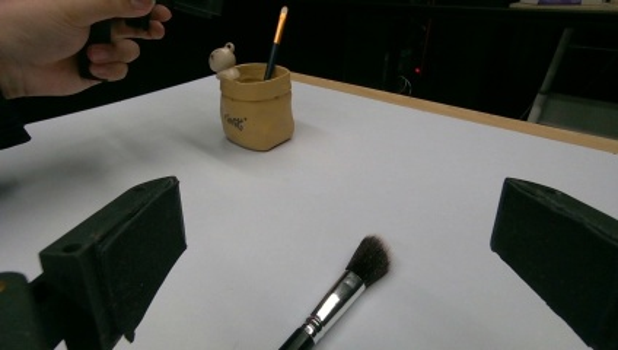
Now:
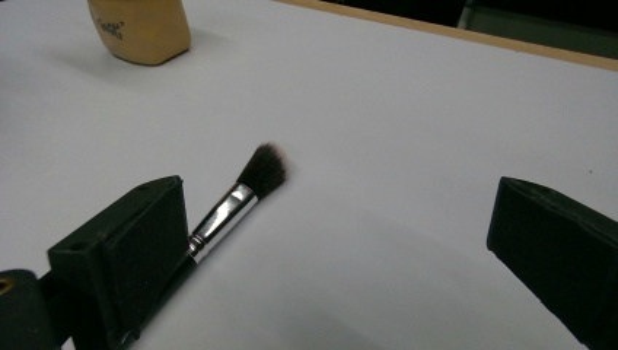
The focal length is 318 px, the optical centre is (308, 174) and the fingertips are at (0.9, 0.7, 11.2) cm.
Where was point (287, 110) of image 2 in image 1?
[384, 202]
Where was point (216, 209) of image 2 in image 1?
[330, 294]
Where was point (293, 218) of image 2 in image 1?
[399, 310]
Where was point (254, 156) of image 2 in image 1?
[361, 246]
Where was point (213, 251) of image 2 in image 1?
[328, 333]
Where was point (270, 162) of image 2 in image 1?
[377, 253]
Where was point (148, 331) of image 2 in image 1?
out of view
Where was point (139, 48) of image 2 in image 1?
[253, 137]
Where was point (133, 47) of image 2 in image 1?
[249, 136]
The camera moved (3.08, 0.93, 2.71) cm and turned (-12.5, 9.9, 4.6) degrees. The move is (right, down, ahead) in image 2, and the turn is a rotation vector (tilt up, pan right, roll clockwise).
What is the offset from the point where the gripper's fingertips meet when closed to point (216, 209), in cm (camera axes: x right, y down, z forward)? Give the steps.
Same point in image 1: (330, 294)
Lens distortion: small
With the camera's turn undone = (330, 294) rotated by (12.5, -9.9, -4.6) degrees = (281, 220)
Parallax in x = 281 − 216 = 65 px
Pixels from centre = 281 − 308 = -27 px
Depth = (focal length × move right − pixels from centre × move ahead) ÷ parallax = (318 × 3.08 − (-27) × 2.71) ÷ 65 = (979.44 − (-73.17)) ÷ 65 = 1052.61 ÷ 65 = 16.2 cm
Right of the camera = (x − centre x) × depth ÷ focal length = (216 − 308) × 16.2 ÷ 318 = -4.7 cm
Down from the camera = (y − centre y) × depth ÷ focal length = (209 − 174) × 16.2 ÷ 318 = 1.8 cm
Offset = (right, down, depth) − fingertips = (-4.7, 1.8, 16.2) − (0.9, 0.7, 11.2) = (-5.6, 1.1, 5.0) cm
Between the fingers? no
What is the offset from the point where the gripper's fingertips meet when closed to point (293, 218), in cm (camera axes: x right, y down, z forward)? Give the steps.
Same point in image 1: (399, 310)
Lens distortion: small
With the camera's turn undone = (399, 310) rotated by (12.5, -9.9, -4.6) degrees = (345, 226)
Parallax in x = 345 − 293 = 52 px
Pixels from centre = 345 − 308 = 37 px
Depth = (focal length × move right − pixels from centre × move ahead) ÷ parallax = (318 × 3.08 − 37 × 2.71) ÷ 52 = (979.44 − 100.27) ÷ 52 = 879.17 ÷ 52 = 16.9 cm
Right of the camera = (x − centre x) × depth ÷ focal length = (293 − 308) × 16.9 ÷ 318 = -0.8 cm
Down from the camera = (y − centre y) × depth ÷ focal length = (218 − 174) × 16.9 ÷ 318 = 2.3 cm
Offset = (right, down, depth) − fingertips = (-0.8, 2.3, 16.9) − (0.9, 0.7, 11.2) = (-1.7, 1.6, 5.7) cm
Between the fingers? no
